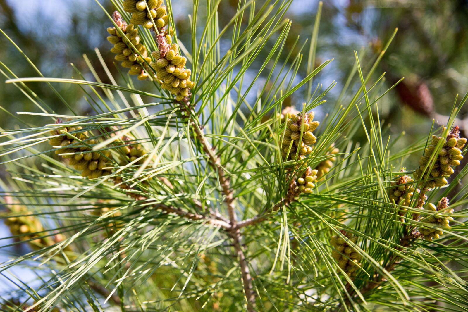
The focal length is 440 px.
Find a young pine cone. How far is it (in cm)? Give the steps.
Location: (127, 48)
Opposite edges: (113, 12), (144, 79)
Size in the image = √((144 - 113)² + (79 - 12)²) = 74 px
Actual size ≈ 3.3 cm
Depth = focal length × actual size / size in the image = 440 × 3.3 / 74 = 19.6 cm
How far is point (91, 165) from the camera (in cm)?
20.0
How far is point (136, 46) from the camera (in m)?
0.20
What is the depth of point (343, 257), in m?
0.20
